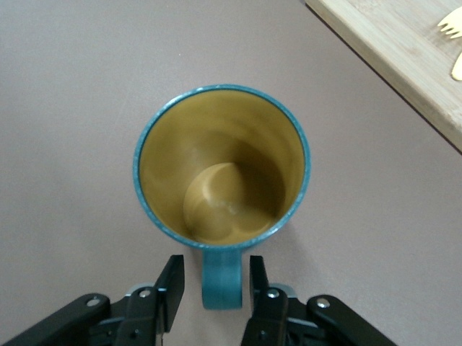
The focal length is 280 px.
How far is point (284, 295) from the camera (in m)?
0.117
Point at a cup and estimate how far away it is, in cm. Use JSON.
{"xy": [221, 165], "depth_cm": 22.8}
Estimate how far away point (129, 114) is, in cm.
25.3
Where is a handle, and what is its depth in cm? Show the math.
Pixel: (221, 266)
Edges: (202, 280), (241, 280)
Size in the image = 241 - 202 = 39 px
Physical size ≈ 1.7 cm
Depth = focal length × physical size / size in the image = 280 × 1.7 / 39 = 12.2 cm
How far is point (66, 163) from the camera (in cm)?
23.8
